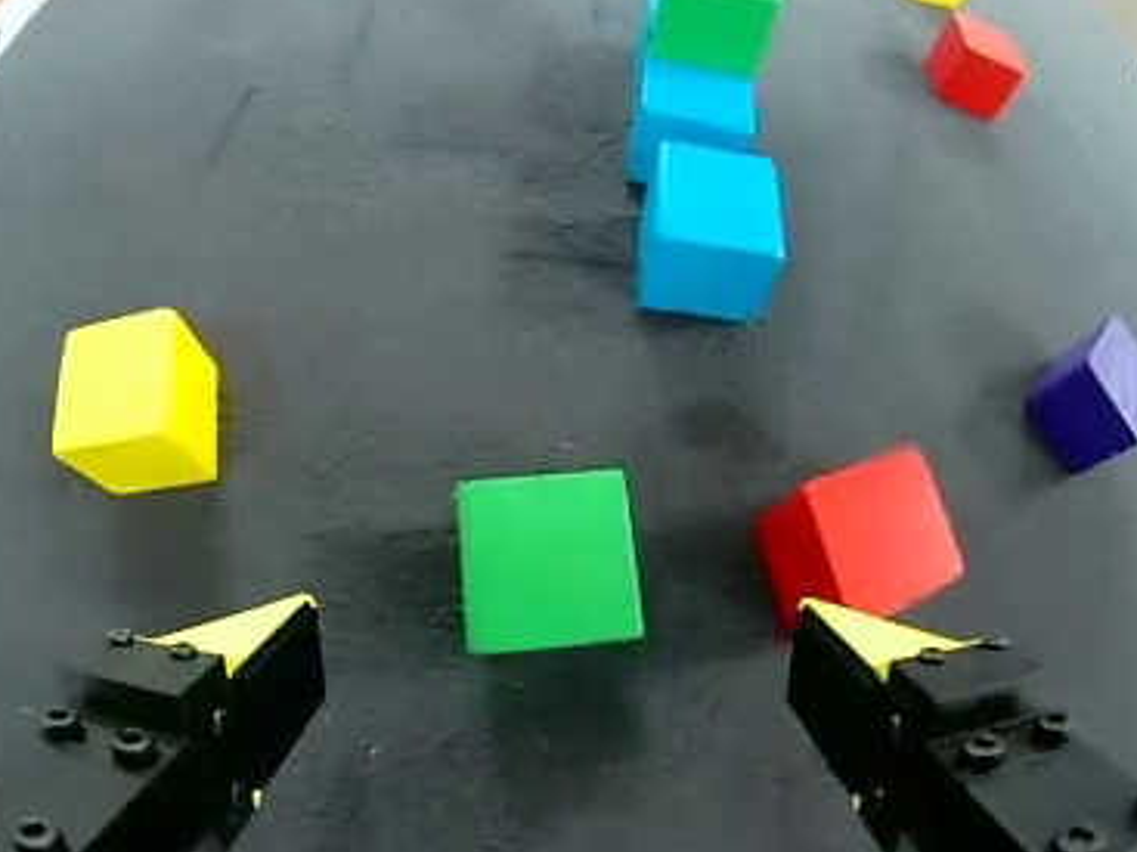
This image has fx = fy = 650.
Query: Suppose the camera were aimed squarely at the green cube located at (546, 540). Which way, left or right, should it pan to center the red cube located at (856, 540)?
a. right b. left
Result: a
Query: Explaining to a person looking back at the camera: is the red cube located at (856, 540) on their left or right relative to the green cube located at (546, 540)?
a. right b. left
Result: b
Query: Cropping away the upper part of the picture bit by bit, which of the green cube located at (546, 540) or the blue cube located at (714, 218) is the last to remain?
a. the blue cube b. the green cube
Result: b
